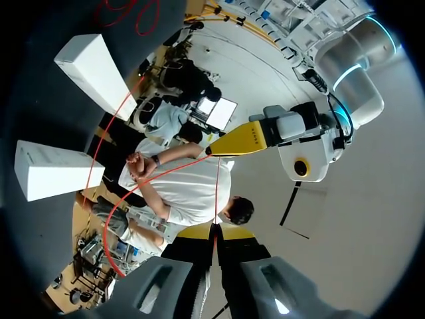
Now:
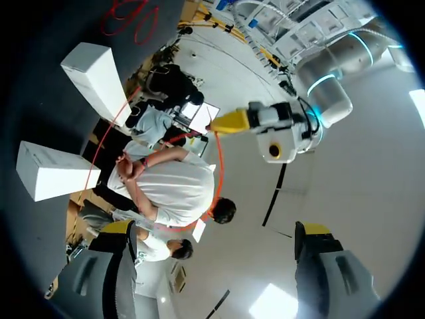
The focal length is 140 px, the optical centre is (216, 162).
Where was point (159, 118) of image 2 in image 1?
[174, 113]
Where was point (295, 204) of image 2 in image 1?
[314, 204]
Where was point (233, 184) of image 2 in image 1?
[251, 181]
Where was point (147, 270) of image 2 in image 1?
hidden
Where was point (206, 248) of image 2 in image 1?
hidden
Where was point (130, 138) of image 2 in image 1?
[143, 135]
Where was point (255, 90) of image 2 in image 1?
[273, 85]
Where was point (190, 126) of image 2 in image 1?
[207, 122]
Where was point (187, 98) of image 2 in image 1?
[202, 92]
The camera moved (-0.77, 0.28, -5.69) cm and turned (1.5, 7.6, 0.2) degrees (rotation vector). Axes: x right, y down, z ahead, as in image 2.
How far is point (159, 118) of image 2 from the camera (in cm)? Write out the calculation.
Match in image 1: (174, 113)
Lens distortion: too large to triangulate
Depth by eye ≈ 117.0 cm
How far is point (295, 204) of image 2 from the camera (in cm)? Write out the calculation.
Match in image 1: (314, 204)
Lens distortion: too large to triangulate
Depth by eye ≈ 154.2 cm
